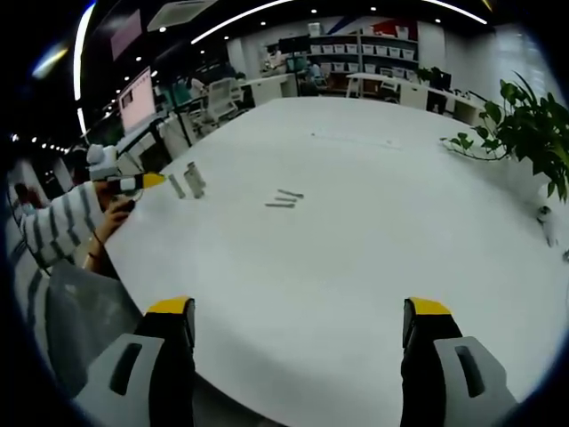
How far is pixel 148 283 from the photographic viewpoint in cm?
23.8

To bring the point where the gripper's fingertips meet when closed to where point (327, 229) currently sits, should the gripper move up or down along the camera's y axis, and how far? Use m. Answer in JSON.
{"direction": "up", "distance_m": 0.045}

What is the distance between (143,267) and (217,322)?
0.666 feet

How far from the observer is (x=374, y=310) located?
0.181 m

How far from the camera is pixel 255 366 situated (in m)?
0.154

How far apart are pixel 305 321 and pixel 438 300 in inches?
6.65

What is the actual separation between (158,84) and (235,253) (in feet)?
19.923

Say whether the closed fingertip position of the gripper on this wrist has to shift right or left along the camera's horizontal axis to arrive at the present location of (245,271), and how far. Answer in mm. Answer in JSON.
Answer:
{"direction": "left", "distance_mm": 68}

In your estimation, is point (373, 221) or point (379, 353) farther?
point (373, 221)

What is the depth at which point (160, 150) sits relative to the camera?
0.744m

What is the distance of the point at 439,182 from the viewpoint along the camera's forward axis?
1.005 ft

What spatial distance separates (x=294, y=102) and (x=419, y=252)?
93.3cm

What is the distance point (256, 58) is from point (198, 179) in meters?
5.994

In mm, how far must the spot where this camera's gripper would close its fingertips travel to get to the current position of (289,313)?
84

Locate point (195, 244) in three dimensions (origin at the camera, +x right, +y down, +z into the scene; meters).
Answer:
(-0.166, 0.045, 0.286)

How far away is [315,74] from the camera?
10.432ft

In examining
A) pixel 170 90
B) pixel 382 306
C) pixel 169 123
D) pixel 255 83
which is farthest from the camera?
pixel 255 83

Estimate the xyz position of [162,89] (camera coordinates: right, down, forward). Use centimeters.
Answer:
(-367.2, -359.3, 336.8)

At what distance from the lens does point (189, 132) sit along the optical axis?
5.999 ft

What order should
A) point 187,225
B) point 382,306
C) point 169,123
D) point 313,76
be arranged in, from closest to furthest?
point 382,306
point 187,225
point 169,123
point 313,76

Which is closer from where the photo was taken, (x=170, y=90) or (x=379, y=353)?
(x=379, y=353)

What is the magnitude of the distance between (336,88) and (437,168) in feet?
15.351

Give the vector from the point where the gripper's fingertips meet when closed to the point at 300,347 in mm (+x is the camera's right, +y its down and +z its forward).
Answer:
(3, 76, 40)

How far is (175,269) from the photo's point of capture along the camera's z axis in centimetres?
25.5

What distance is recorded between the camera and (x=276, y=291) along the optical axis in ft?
0.710

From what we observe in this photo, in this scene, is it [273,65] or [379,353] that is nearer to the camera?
[379,353]

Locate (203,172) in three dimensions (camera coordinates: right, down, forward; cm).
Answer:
(-24.5, -12.4, 46.0)
